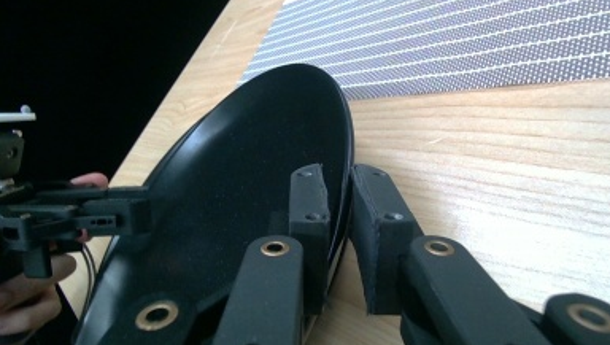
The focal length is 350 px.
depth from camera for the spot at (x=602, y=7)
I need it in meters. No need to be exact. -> about 0.16 m
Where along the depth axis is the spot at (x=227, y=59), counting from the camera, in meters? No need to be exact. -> about 0.42 m
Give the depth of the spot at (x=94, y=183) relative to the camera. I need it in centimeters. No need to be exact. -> about 28 cm
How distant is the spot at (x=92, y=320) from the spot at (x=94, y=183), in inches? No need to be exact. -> about 5 in
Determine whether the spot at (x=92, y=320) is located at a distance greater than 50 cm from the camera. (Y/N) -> N
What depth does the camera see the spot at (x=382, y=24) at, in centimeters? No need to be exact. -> about 26 cm
